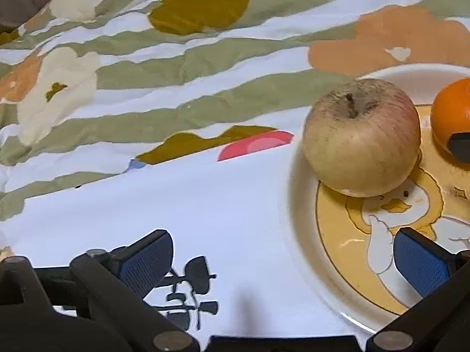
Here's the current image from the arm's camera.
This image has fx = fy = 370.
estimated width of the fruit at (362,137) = 0.069 meters.
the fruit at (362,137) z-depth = 0.199 meters.
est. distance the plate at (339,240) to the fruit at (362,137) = 0.069 meters.
